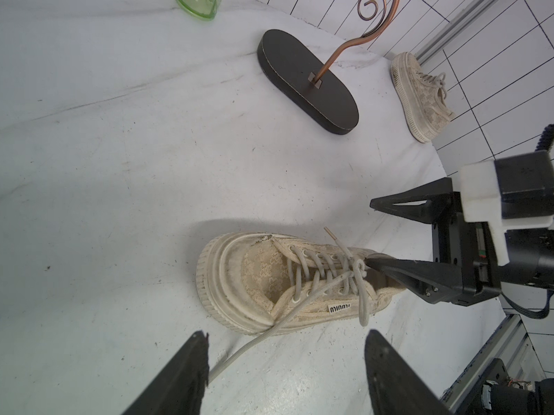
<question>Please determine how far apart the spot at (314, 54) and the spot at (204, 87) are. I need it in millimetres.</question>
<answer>283 mm.</answer>
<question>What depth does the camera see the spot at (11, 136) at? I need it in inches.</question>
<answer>7.6 in.</answer>
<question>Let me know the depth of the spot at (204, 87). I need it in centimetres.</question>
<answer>31.1 cm.</answer>
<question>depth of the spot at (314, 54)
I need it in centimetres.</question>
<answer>48.0 cm.</answer>
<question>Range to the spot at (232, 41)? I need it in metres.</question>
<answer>0.366 m.</answer>
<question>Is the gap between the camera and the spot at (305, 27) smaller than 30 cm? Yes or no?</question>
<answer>No.</answer>
